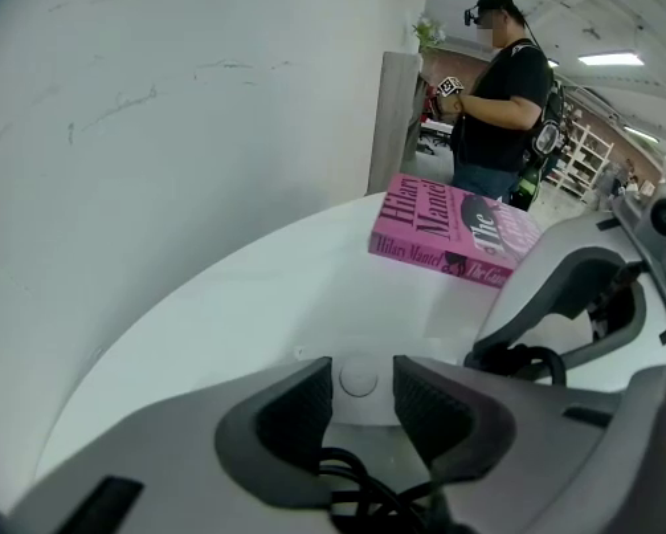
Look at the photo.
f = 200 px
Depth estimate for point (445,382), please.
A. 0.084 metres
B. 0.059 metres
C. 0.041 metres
B.
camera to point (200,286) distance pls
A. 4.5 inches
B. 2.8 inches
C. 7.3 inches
C.
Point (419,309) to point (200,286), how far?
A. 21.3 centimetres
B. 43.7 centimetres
A.
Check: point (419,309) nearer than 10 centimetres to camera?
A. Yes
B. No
B.
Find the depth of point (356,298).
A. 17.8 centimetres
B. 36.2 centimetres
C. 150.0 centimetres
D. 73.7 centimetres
A.
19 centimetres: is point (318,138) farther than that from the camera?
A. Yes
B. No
A.
